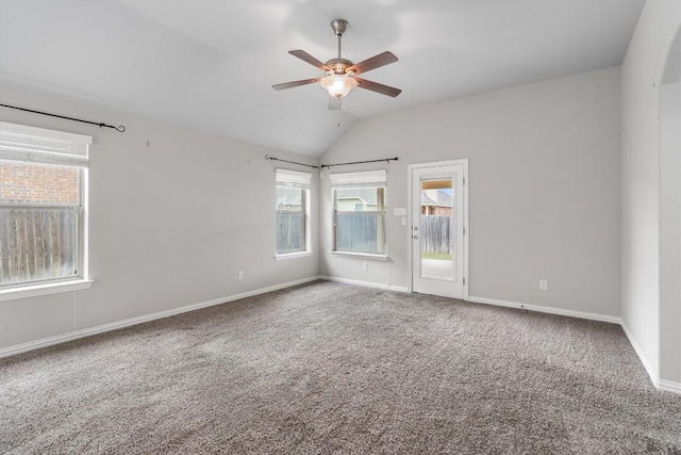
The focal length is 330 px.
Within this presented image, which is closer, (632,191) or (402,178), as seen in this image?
(632,191)

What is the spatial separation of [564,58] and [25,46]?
204 inches

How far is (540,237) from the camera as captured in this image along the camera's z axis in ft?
14.2

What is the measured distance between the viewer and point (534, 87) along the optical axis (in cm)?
433

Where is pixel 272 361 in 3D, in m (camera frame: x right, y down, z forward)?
(-0.59, 1.17, 2.90)

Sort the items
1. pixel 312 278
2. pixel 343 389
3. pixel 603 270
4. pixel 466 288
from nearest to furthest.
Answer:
pixel 343 389 → pixel 603 270 → pixel 466 288 → pixel 312 278

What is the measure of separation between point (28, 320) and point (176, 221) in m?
1.71

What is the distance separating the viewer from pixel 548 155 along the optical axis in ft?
14.0

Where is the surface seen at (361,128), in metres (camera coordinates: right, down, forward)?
(0.37, -1.76, 5.89)

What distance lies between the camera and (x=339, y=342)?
3.35 metres

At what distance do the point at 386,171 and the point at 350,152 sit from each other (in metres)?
0.83

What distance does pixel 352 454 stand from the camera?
177 cm

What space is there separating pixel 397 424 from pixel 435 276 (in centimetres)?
340

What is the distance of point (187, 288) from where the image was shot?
443 centimetres

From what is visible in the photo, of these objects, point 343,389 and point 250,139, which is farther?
point 250,139

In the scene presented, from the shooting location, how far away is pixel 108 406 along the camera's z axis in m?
2.22

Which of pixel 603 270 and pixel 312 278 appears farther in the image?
pixel 312 278

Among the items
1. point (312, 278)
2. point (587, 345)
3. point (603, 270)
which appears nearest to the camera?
point (587, 345)

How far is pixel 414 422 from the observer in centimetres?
205

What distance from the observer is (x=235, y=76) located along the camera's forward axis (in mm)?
3914

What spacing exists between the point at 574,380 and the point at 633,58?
3.10m

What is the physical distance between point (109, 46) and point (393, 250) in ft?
14.7

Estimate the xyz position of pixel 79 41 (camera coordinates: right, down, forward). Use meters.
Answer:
(-2.27, -1.62, 2.88)
